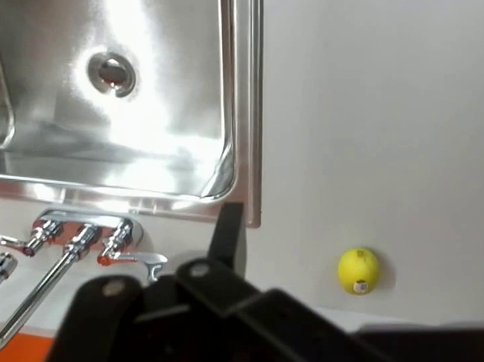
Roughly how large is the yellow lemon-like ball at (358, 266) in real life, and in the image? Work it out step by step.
True size ~ 5.9 cm
Opposite edges: (358, 247), (358, 294)
Size in pixels = 294 - 247 = 47 px
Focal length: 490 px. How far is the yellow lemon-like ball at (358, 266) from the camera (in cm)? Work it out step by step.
Distance = focal length * true size / size in pixels = 490 * 5.9 / 47 = 61.5 cm
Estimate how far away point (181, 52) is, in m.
0.630
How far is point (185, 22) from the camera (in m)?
0.609
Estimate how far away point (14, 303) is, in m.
0.674
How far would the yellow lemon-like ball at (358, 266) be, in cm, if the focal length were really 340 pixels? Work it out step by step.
Distance = focal length * true size / size in pixels = 340 * 5.9 / 47 = 42.7 cm
